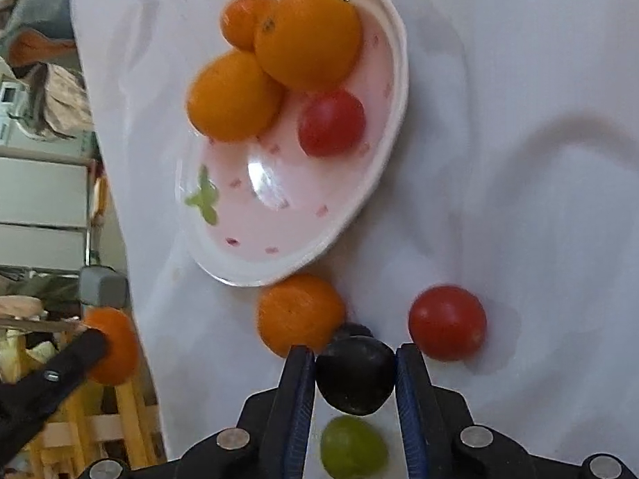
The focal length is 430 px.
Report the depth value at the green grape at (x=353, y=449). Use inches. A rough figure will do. 7 inches
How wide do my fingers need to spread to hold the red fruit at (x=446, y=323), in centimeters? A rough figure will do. 3 centimeters
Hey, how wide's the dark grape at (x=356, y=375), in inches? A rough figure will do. 1 inch
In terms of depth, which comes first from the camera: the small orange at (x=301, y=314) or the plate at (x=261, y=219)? the small orange
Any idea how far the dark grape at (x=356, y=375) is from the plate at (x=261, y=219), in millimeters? 168 millimeters
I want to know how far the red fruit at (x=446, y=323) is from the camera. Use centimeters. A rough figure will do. 15 centimeters
